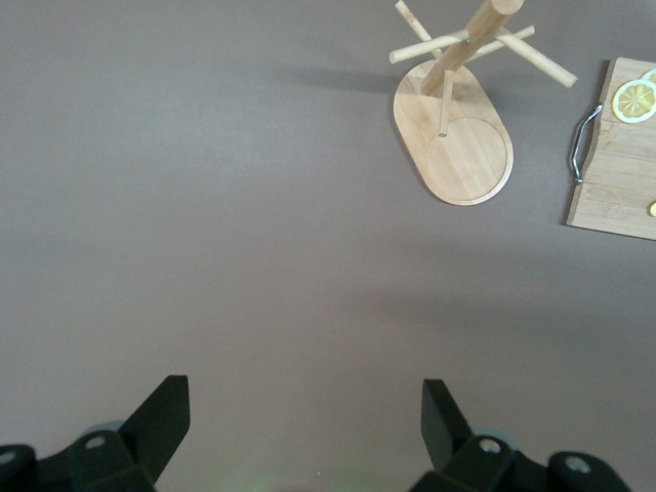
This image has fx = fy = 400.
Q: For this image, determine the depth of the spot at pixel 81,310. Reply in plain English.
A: Around 25.6 in.
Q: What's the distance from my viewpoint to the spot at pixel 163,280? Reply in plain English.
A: Estimated at 25.1 in.
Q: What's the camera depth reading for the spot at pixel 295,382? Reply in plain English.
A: It's 26.0 in away.
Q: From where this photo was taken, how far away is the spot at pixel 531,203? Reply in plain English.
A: The camera is 23.6 in from the spot at pixel 531,203.
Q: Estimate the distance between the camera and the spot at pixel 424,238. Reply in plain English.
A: Estimated at 24.1 in.
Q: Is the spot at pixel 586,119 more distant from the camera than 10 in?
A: Yes
